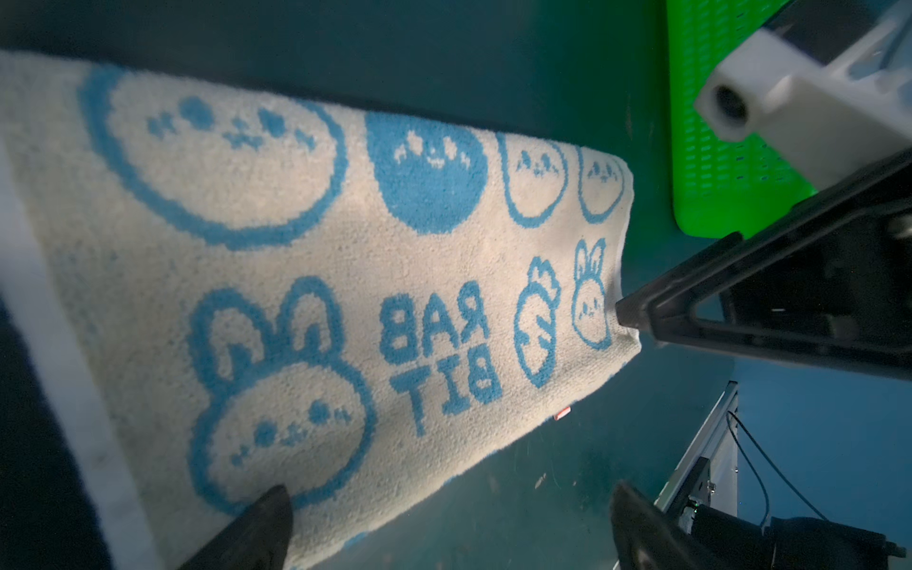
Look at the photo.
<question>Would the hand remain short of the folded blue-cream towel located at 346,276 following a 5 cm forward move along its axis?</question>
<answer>No</answer>
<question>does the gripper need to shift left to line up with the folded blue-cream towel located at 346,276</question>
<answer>Yes</answer>
